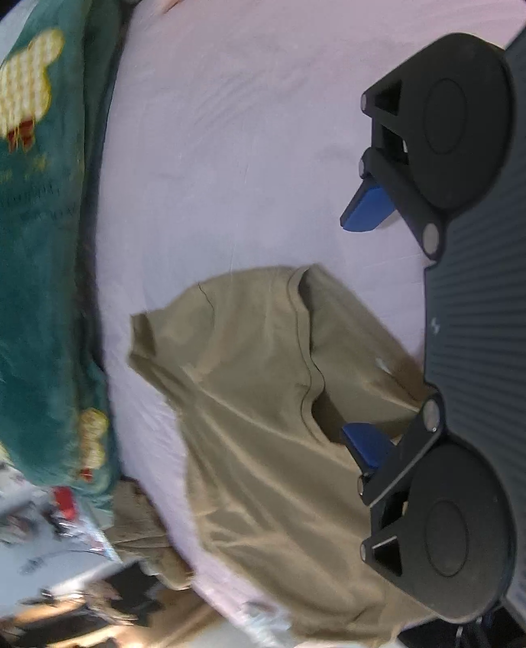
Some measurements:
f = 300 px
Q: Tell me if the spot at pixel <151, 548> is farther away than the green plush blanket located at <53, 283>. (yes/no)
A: yes
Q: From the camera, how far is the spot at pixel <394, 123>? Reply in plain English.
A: Judging by eye, the spot at pixel <394, 123> is 6.3cm from the camera.
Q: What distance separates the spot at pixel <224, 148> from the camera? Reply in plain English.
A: From the lens, the spot at pixel <224, 148> is about 25.5cm away.
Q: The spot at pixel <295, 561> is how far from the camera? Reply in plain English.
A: The scene depth at the spot at pixel <295, 561> is 29.7cm.
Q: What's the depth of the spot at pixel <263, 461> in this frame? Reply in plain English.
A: The camera sees the spot at pixel <263, 461> at a depth of 28.3cm.
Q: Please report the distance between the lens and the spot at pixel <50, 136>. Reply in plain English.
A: Measured from the camera, the spot at pixel <50, 136> is 34.3cm away.
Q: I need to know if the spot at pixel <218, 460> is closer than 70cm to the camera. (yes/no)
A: yes
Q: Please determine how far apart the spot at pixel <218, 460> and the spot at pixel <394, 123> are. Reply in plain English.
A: The real-world distance between the spot at pixel <218, 460> and the spot at pixel <394, 123> is approximately 37.4cm.
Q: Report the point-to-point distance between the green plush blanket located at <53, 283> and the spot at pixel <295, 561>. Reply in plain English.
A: The 3D distance between the green plush blanket located at <53, 283> and the spot at pixel <295, 561> comes to 59.9cm.
